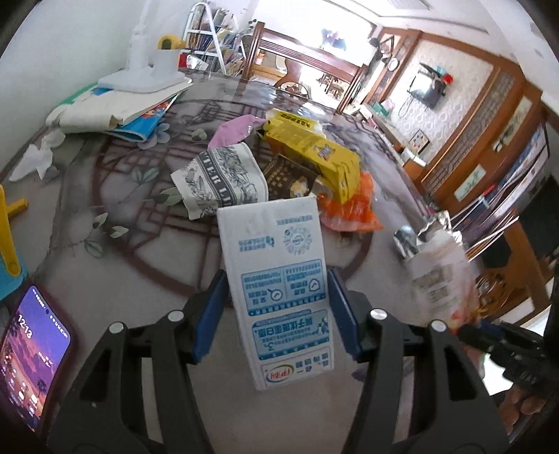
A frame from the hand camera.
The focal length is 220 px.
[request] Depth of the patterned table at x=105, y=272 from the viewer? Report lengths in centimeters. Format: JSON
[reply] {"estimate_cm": 13.8}
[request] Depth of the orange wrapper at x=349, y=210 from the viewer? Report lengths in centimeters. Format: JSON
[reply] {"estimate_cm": 25.1}
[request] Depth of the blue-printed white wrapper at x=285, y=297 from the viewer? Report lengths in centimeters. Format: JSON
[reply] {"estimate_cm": 10.6}
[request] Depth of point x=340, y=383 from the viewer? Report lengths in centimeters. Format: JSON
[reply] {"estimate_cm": 14.8}
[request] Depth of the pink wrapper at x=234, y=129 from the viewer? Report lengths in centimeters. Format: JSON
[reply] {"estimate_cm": 29.0}
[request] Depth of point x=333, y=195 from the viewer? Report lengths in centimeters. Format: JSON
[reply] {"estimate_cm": 23.6}
